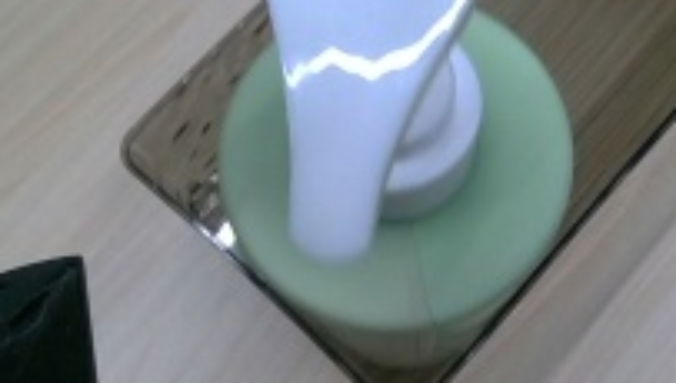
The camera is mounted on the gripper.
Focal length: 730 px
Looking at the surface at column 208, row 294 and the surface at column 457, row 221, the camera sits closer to the surface at column 457, row 221.
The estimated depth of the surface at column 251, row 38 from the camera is 0.31 m.
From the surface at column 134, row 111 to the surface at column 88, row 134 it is 0.03 m.
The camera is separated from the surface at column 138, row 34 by 0.39 m.
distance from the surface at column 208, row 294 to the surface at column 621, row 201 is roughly 0.20 m
